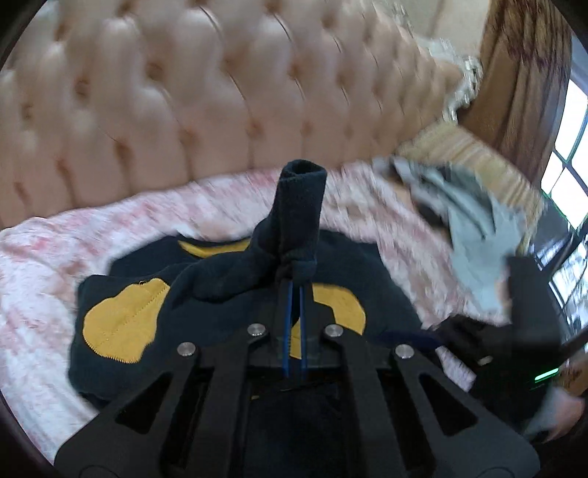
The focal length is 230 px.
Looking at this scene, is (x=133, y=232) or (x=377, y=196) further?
(x=377, y=196)

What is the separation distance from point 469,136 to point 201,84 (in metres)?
0.77

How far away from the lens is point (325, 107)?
44.8 cm

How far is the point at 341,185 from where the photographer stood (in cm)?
42.4

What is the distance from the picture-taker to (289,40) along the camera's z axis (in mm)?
314

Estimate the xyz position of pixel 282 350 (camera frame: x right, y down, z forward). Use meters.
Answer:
(-0.005, 0.040, 0.068)

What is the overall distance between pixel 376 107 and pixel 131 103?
0.56 metres

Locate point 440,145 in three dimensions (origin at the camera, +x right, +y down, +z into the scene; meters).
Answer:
(0.442, -0.265, 0.558)

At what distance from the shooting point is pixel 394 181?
47.8cm

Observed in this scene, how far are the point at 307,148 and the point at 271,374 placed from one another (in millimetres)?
494

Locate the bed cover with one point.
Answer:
(44, 265)

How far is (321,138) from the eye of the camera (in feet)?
1.63

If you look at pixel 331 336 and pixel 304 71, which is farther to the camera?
pixel 304 71

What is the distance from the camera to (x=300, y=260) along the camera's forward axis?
115 mm

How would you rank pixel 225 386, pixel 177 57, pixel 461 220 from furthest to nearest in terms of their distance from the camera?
pixel 461 220 → pixel 177 57 → pixel 225 386

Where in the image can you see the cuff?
[301,199]

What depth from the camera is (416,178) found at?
46.1cm

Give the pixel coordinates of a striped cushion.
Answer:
(474, 162)

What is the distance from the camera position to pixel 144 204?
290 mm

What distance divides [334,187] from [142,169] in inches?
14.24
